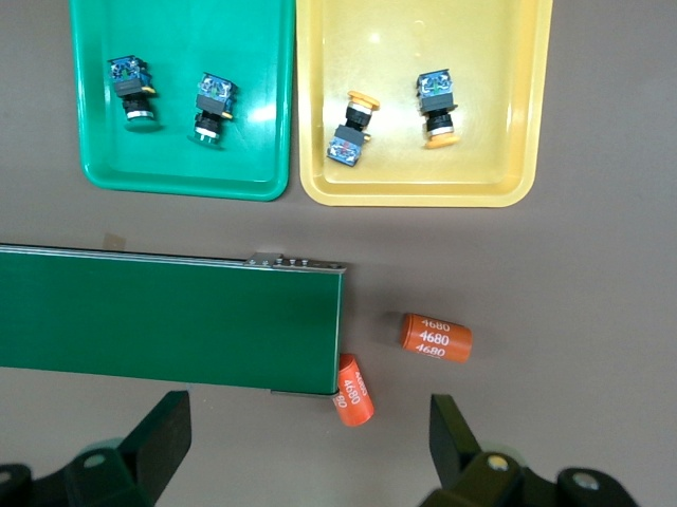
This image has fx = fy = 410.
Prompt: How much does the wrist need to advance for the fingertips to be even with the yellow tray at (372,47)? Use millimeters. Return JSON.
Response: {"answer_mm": 330}

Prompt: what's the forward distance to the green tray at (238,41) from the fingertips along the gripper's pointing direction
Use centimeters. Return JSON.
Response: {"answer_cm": 34.1}

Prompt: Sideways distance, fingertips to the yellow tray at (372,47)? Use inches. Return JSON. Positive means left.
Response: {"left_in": -2.0}

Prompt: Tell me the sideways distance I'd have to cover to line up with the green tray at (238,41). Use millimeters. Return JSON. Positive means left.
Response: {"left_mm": 105}

